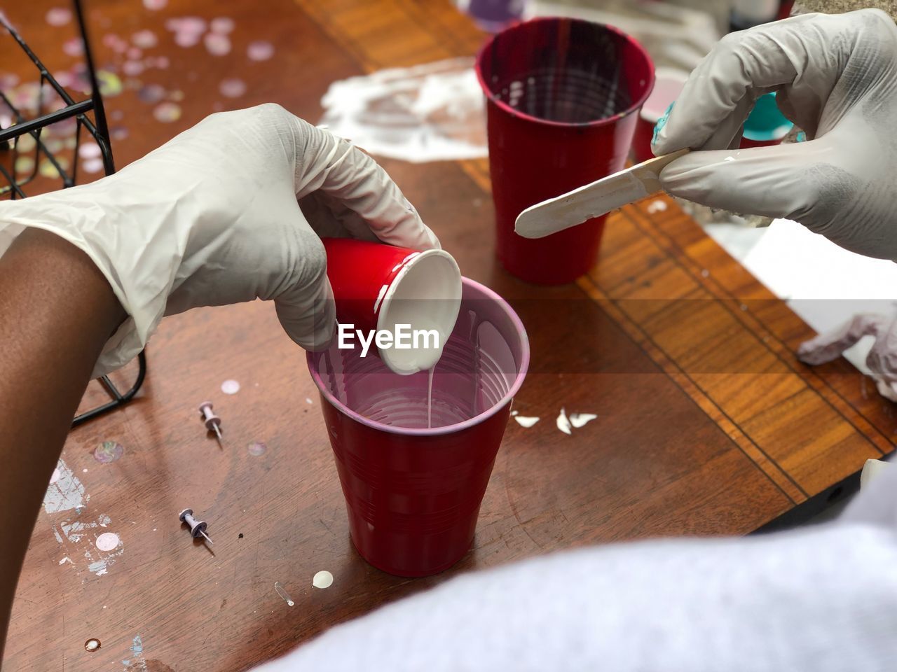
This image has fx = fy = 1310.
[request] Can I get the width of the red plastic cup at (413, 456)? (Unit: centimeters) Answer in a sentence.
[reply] The estimated width of the red plastic cup at (413, 456) is 8.3 centimeters.
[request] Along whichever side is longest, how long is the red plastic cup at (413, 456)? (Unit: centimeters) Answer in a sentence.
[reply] Based on the photo, the length of the red plastic cup at (413, 456) is estimated at 12.6 centimeters.
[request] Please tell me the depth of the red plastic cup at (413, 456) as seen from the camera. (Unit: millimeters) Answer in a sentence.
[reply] Along the camera's viewing axis, the red plastic cup at (413, 456) is 510 millimeters out.
